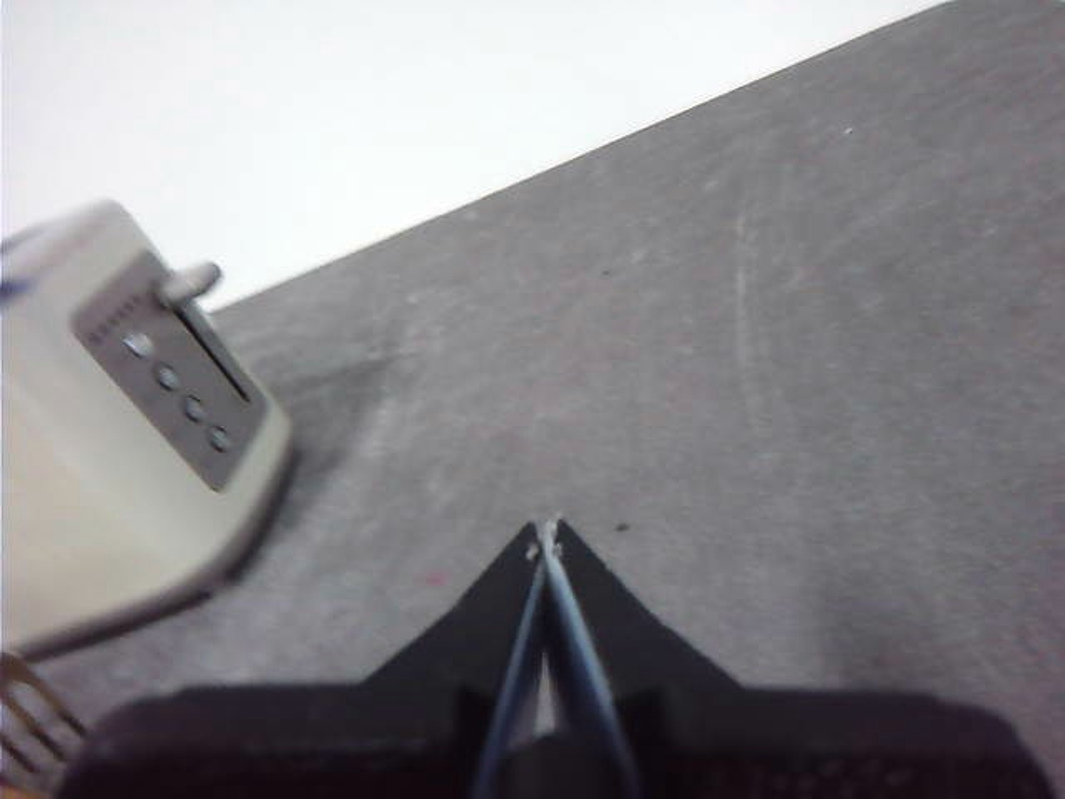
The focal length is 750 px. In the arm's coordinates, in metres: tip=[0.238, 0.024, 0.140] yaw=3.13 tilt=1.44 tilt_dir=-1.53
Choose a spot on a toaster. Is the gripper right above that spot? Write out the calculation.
Toaster: at (102, 450)
Where the gripper would land: below the image
Error right in the image ≈ -0.223 m
Error up in the image ≈ 0.191 m
Image right, in the arm's axes = (cos(yaw), sin(yaw)) = (cos(3.13), sin(3.13)) = (-1.000, 0.012)
Image up, in the arm's axes = (-sin(yaw), cos(yaw)) = (-0.012, -1.000)
Move = error right · image right + error up · image up = -0.223 · (-1.000, 0.012) + 0.191 · (-0.012, -1.000) = (0.221, -0.194) m
Target = tip + move = (0.238, 0.024) + (0.221, -0.194) = (0.459, -0.170) m
Distance to move = √(0.221² + (-0.194)²) = 0.294 m
Lined up (within 0.02 m)? 0.294 ≥ 0.02, so no
